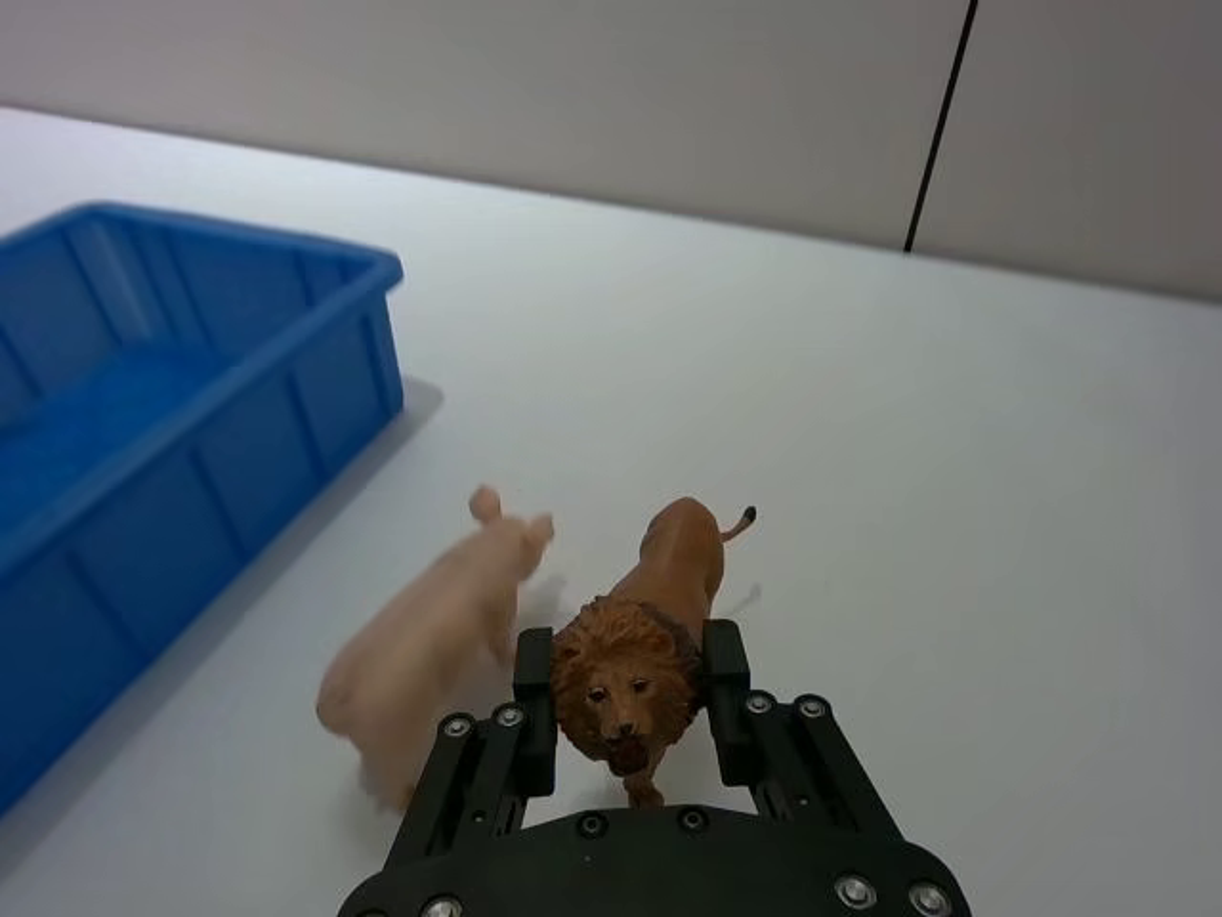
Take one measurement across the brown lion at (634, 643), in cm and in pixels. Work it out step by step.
True size ~ 2.8 cm
Opposite edges: (567, 624), (696, 661)
Size in pixels = sqrt((696 - 567)**2 + (661 - 624)**2) = 134 px
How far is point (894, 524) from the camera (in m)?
0.291
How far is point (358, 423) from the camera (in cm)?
31.7
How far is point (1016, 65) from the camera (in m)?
0.389
